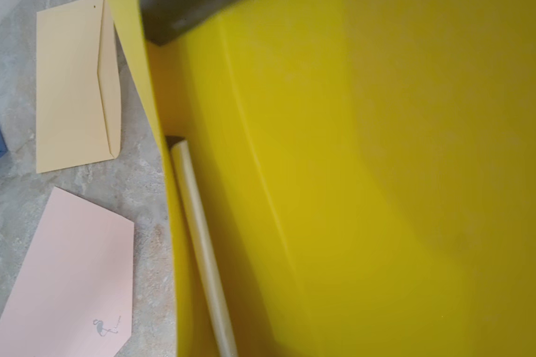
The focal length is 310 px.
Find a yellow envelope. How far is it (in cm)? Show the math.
Position in the image: (79, 96)
Edge pixels: (78, 0), (78, 165)
Size in the image = 165 - 0 = 165 px
Physical size ≈ 21.0 cm
Distance from the camera = focal length * physical size / size in the image = 310 * 21.0 / 165 = 39.5 cm
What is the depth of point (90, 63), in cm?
39.8
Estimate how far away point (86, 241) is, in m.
0.364
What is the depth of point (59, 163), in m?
0.386
